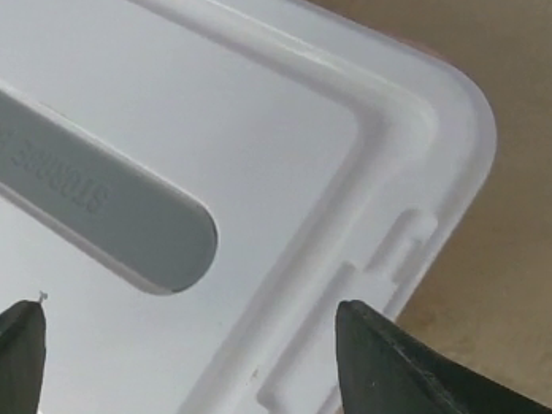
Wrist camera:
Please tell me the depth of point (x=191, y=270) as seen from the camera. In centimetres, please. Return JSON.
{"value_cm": 24.6}
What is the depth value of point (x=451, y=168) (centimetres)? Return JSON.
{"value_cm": 23.2}
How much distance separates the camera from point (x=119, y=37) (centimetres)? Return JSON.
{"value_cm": 27.9}
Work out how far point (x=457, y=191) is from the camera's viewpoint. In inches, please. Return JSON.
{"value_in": 9.1}
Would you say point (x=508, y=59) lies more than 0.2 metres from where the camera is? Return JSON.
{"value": true}
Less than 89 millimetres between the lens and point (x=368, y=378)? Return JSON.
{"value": false}
